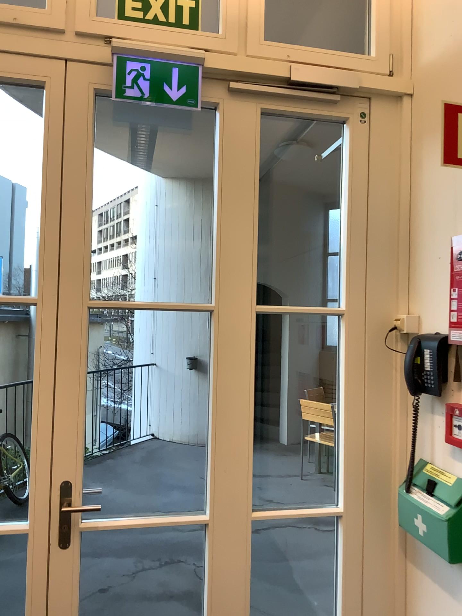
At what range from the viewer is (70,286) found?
5.92 ft

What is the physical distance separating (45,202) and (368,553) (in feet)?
5.89

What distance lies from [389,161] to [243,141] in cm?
61

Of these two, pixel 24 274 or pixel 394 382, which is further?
pixel 24 274

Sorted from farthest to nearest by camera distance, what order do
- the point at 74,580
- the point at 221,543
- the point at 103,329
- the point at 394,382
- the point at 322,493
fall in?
the point at 103,329 > the point at 322,493 > the point at 394,382 > the point at 221,543 > the point at 74,580

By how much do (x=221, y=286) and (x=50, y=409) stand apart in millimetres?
750

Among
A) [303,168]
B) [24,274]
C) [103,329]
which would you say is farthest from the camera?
[24,274]

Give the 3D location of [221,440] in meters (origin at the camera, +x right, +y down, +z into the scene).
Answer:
(-0.03, 0.51, 1.89)

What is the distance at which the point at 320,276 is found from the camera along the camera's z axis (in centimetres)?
314

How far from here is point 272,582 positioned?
128 inches

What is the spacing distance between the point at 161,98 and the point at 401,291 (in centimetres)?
116

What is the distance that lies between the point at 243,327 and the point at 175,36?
1.10m

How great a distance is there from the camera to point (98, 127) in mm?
1942

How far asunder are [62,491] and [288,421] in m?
2.26

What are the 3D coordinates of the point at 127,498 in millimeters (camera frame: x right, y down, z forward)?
(-789, 1514, 3943)

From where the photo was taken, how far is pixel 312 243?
126 inches

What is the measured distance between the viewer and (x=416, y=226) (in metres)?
1.99

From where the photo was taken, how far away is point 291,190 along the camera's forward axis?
3777 millimetres

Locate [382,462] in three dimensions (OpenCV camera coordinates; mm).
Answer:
(601, 633, 2018)

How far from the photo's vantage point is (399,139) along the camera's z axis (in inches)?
81.2

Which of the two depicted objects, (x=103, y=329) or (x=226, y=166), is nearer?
(x=226, y=166)

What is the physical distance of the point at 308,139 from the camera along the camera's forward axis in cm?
334

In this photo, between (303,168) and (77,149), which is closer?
(77,149)
